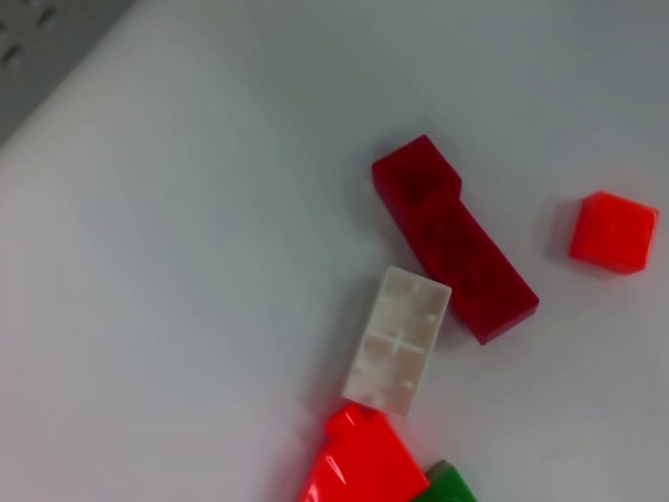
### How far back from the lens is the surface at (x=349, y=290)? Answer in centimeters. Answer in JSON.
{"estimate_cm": 19.5}

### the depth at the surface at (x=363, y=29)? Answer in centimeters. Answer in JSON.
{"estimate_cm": 20.4}

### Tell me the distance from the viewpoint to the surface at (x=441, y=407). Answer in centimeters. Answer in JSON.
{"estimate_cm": 19.3}

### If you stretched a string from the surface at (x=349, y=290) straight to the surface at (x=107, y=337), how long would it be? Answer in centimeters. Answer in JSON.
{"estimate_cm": 5.7}

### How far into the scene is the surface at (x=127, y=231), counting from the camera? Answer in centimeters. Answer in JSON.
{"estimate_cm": 19.1}

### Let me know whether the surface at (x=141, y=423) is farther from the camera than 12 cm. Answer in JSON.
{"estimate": true}

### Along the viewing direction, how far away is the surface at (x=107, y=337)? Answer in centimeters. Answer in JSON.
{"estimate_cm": 18.7}

